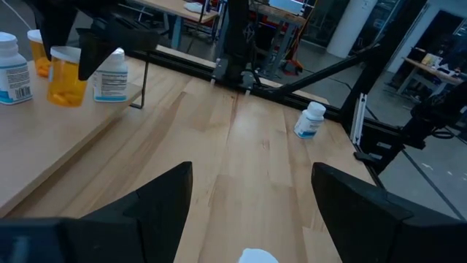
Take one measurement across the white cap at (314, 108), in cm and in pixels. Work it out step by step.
Actual size: about 4.0 cm
Opposite edges: (308, 105), (324, 113)
Size in the image = sqrt((324 - 308)^2 + (113 - 105)^2) = 18 px
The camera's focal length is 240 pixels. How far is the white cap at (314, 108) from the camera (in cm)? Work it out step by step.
Depth = focal length * actual size / size in the image = 240 * 4.0 / 18 = 53.3 cm
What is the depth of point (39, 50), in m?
0.37
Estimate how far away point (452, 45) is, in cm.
425.7
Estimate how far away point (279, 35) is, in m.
2.65
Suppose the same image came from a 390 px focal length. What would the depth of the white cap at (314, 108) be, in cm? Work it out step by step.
Depth = focal length * actual size / size in the image = 390 * 4.0 / 18 = 86.7 cm
